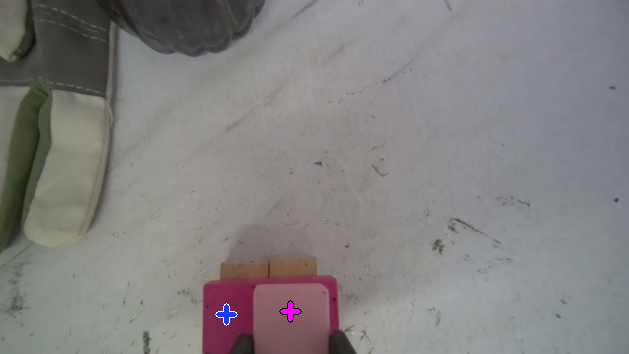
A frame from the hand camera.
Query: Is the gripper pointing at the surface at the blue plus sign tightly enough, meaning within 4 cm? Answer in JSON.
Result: {"estimate": true}
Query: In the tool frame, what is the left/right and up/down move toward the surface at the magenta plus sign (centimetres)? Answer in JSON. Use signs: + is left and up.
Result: {"left_cm": -0.2, "up_cm": 1.0}
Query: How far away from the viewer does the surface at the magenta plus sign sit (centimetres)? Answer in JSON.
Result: {"estimate_cm": 9.5}
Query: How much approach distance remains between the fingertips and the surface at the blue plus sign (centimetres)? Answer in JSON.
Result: {"estimate_cm": 1.3}
